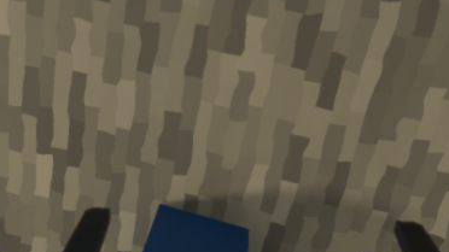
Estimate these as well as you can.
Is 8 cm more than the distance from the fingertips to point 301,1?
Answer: no
